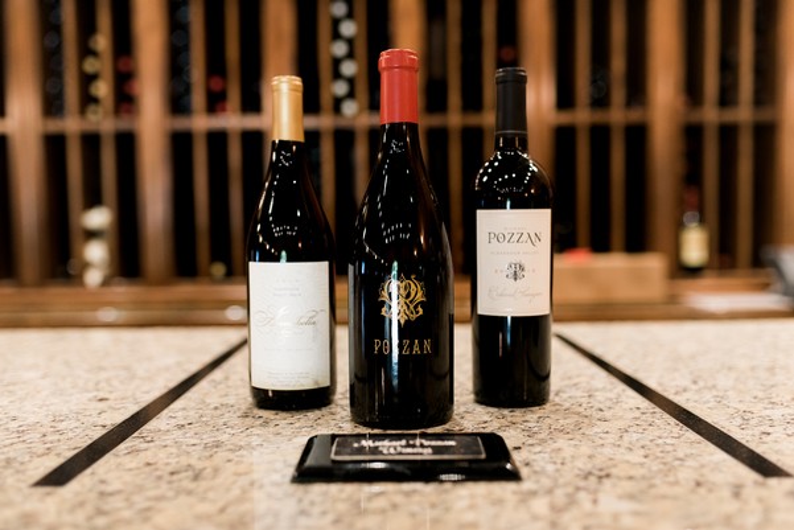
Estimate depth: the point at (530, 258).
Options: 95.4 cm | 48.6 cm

95.4 cm

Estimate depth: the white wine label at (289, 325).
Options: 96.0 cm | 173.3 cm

96.0 cm

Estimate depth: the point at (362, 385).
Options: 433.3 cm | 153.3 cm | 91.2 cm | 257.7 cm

91.2 cm

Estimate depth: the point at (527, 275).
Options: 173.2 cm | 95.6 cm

95.6 cm

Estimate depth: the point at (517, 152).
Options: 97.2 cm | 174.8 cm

97.2 cm

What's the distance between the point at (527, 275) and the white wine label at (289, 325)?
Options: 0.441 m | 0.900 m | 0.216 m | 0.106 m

0.216 m

